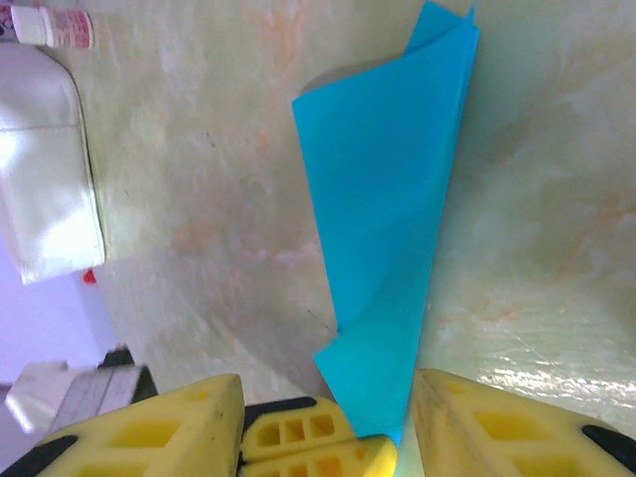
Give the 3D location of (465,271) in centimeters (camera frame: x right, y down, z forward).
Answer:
(4.7, 1.1, 12.5)

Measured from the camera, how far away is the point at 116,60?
0.304 meters

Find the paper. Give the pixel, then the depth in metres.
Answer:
(388, 199), 0.138 metres

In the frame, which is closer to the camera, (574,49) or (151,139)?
(574,49)

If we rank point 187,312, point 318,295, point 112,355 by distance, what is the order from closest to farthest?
1. point 112,355
2. point 318,295
3. point 187,312

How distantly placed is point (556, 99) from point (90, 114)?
1.418ft

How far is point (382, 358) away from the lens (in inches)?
6.29

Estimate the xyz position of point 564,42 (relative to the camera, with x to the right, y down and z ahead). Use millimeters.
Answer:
(58, -46, 90)

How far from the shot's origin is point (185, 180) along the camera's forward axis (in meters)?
0.266

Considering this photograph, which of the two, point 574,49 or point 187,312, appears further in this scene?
point 187,312

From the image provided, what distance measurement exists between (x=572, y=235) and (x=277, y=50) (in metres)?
0.132

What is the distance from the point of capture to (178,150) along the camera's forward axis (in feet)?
0.859

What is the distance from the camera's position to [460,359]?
5.33 inches

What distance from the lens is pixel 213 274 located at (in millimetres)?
270

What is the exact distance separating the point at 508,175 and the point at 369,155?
0.161 feet

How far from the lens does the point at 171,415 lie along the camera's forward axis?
72 mm

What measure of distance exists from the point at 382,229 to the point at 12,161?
0.423 m

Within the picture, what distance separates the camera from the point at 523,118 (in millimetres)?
101
